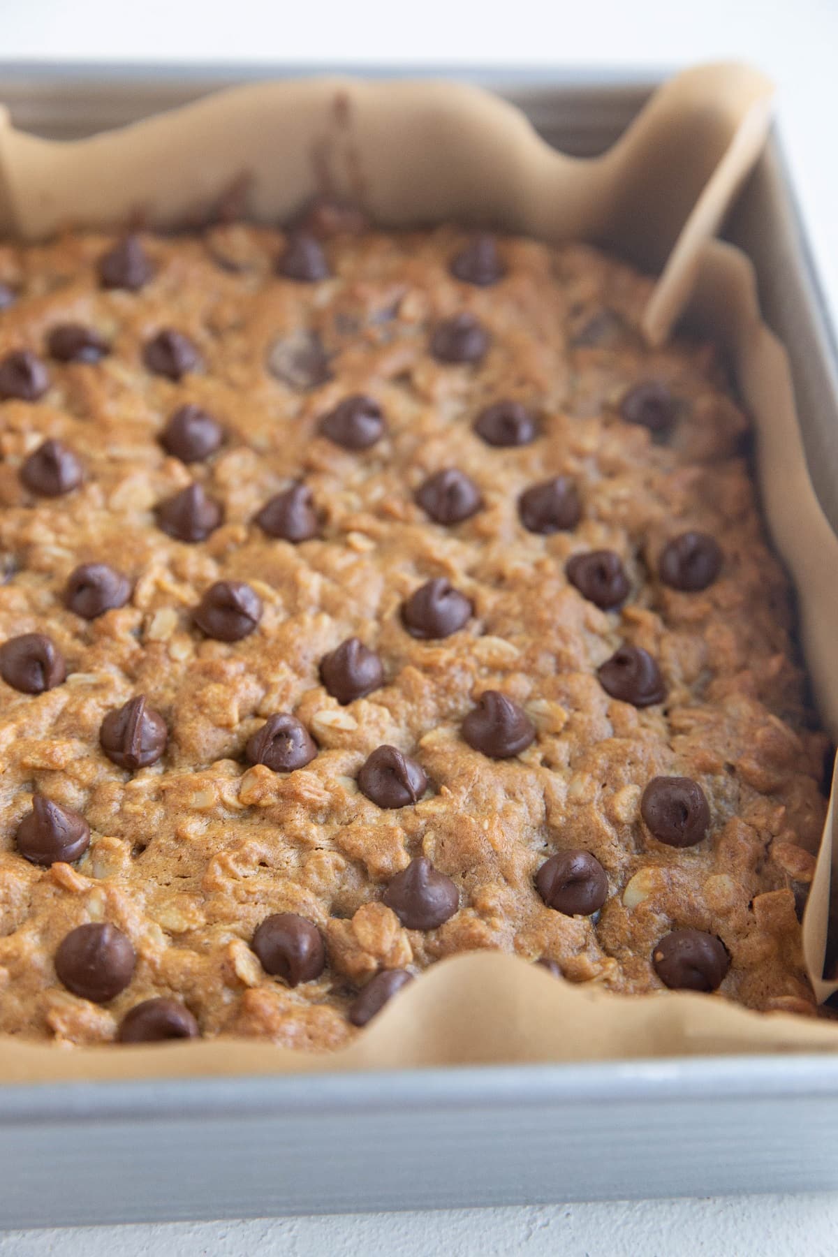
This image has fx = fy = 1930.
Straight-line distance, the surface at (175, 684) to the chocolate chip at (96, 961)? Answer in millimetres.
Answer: 52 mm
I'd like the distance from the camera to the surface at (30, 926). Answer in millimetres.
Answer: 274 mm
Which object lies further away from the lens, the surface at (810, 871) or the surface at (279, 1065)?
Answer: the surface at (810, 871)
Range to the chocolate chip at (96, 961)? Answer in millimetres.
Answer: 267 mm
